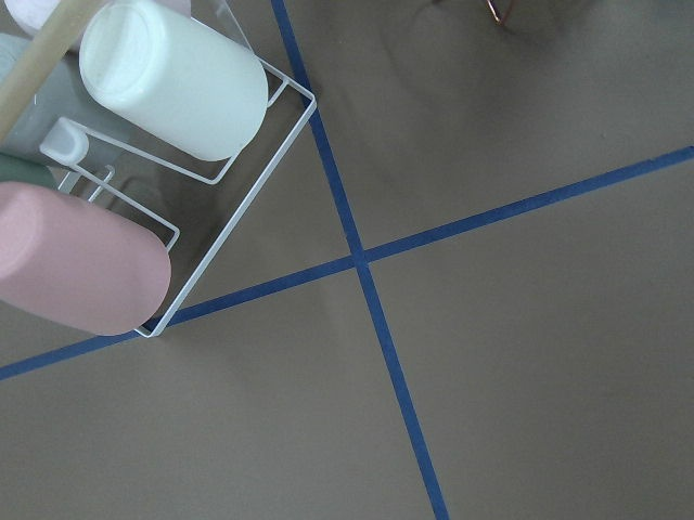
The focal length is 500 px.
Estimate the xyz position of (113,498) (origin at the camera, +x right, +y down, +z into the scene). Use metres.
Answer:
(-0.183, 0.184, 0.392)

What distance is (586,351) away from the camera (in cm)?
37.5

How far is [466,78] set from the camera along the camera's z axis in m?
0.395

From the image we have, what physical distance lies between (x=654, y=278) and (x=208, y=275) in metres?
0.339

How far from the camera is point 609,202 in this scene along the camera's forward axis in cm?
38.1

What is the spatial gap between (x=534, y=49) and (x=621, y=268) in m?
0.182

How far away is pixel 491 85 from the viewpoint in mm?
393

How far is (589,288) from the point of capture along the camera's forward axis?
14.89 inches

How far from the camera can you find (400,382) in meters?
0.383

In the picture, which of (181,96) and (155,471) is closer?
(181,96)

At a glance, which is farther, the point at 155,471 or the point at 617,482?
the point at 155,471

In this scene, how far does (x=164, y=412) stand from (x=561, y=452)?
0.303 meters

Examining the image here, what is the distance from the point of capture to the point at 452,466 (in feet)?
1.237

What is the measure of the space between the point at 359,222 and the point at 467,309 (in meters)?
0.106

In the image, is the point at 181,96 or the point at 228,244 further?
the point at 228,244

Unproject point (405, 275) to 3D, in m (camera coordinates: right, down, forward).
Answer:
(0.044, 0.010, 0.388)

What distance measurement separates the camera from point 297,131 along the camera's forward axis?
0.400m

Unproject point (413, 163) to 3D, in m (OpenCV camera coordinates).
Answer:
(0.052, -0.078, 0.393)

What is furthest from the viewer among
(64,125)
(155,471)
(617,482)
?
(155,471)

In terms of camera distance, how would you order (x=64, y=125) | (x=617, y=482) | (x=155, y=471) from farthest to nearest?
(x=155, y=471), (x=617, y=482), (x=64, y=125)

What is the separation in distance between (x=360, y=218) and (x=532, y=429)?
0.205 meters

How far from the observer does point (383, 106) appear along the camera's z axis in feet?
1.306

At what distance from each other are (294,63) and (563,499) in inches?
15.45
